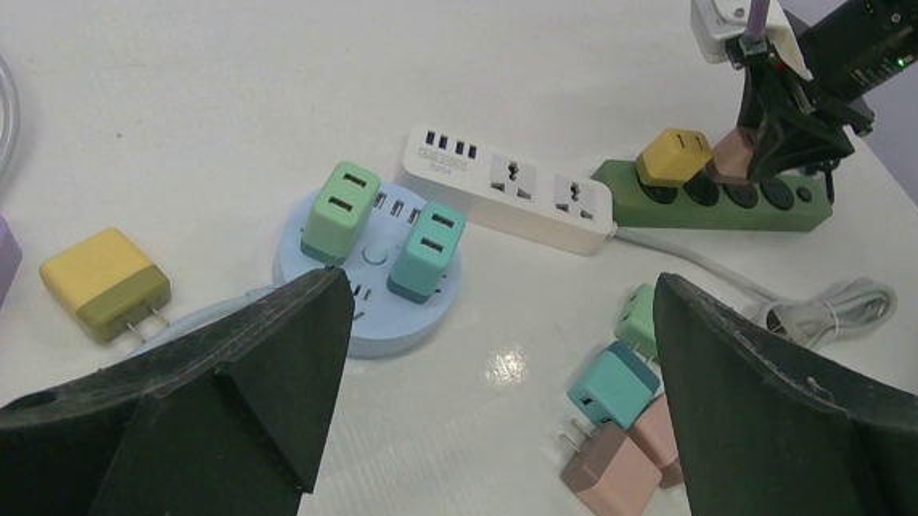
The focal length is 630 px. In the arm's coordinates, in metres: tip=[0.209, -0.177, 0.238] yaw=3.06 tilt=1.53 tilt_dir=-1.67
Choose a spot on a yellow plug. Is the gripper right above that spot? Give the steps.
Yellow plug: at (103, 278)
Going straight down, the gripper lands at: (336, 486)
Offset right in the image ≈ -0.132 m
Offset up in the image ≈ 0.076 m
Image right, in the arm's axes = (cos(yaw), sin(yaw)) = (cos(3.06), sin(3.06)) = (-0.997, 0.082)
Image up, in the arm's axes = (-sin(yaw), cos(yaw)) = (-0.082, -0.997)
Move = offset right · image right + offset up · image up = -0.132 · (-0.997, 0.082) + 0.076 · (-0.082, -0.997) = (0.125, -0.087) m
New position = tip + move = (0.209, -0.177) + (0.125, -0.087) = (0.334, -0.264) m
Distance to move = √(0.125² + (-0.087)²) = 0.152 m
Lined up (within 0.02 m)? 0.152 ≥ 0.02, so no
